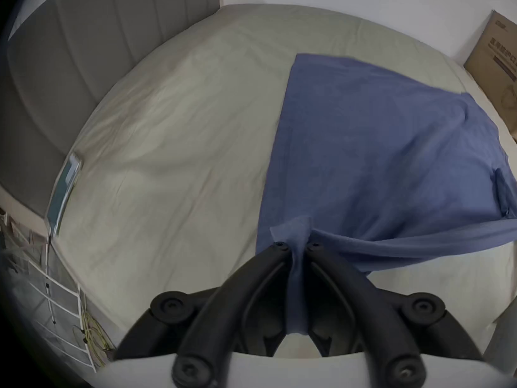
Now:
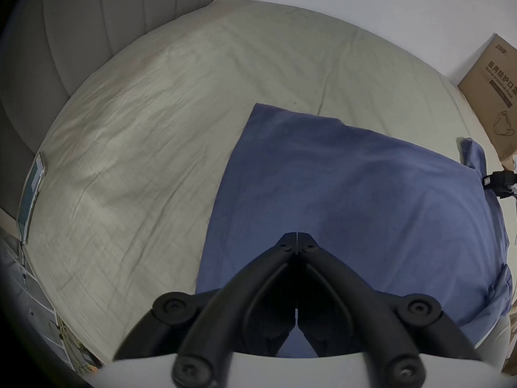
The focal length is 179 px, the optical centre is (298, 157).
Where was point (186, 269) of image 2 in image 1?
[233, 220]
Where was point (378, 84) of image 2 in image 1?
[383, 67]
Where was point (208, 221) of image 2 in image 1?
[251, 178]
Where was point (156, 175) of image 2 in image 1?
[202, 149]
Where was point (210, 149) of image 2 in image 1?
[248, 125]
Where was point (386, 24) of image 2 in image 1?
[386, 12]
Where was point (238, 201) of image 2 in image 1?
[275, 161]
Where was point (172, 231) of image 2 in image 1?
[220, 190]
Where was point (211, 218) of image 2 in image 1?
[254, 176]
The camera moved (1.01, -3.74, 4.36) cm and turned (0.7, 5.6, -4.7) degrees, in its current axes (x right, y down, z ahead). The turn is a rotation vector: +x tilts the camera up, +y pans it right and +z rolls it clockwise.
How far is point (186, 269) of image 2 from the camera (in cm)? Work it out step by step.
Same point in image 1: (233, 220)
Lens distortion: too large to triangulate
Depth ≈ 11.5 cm
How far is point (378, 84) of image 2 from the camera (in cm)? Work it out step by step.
Same point in image 1: (383, 67)
Lens distortion: too large to triangulate
Depth ≈ 36.3 cm
